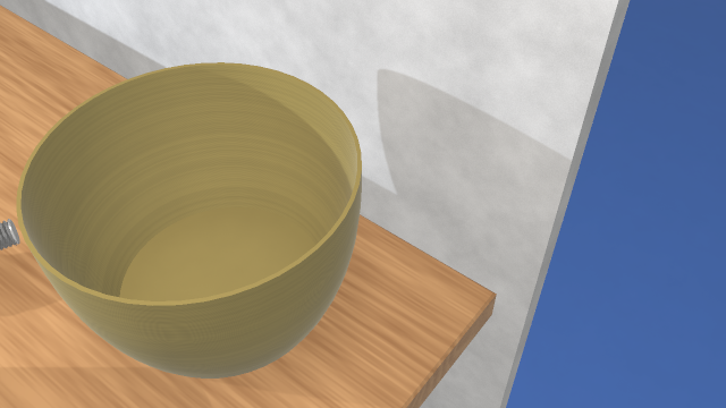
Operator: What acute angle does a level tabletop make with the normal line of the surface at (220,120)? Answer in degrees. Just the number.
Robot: 7
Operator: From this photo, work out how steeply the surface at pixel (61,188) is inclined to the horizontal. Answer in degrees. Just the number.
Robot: 85
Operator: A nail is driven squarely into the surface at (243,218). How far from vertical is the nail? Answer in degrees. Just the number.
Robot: 0
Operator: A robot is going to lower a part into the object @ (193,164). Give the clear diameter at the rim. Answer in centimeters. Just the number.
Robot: 19.1
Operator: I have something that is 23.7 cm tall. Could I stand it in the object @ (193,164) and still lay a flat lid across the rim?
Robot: No.
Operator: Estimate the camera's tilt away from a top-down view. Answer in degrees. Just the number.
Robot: 42
